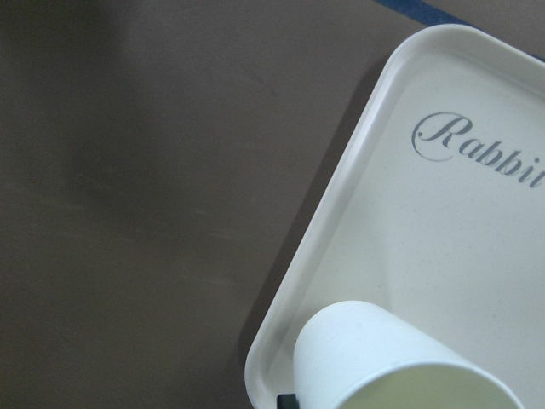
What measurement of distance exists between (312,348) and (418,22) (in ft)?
0.55

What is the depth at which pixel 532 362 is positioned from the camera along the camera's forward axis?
21.4cm

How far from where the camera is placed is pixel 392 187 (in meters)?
0.21

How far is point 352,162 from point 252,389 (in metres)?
0.13

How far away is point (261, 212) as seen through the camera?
20.7 centimetres

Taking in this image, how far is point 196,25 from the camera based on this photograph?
19.9 centimetres

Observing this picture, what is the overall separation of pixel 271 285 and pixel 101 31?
155mm

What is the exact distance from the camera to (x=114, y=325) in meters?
0.21

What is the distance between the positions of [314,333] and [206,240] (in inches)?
2.84

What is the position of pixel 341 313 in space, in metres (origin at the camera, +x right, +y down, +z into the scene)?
(0.033, 0.051, 0.189)

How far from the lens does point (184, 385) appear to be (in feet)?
0.70

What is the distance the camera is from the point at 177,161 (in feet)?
0.67

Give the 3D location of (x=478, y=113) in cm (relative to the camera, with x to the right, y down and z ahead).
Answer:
(10.6, -4.8, 20.4)

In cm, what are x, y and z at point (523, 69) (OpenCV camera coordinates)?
(12.4, -6.8, 19.5)

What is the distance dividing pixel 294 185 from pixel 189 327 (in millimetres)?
94

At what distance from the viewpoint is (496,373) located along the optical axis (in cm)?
21.6

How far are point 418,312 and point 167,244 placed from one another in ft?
0.45

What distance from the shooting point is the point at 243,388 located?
0.21 metres
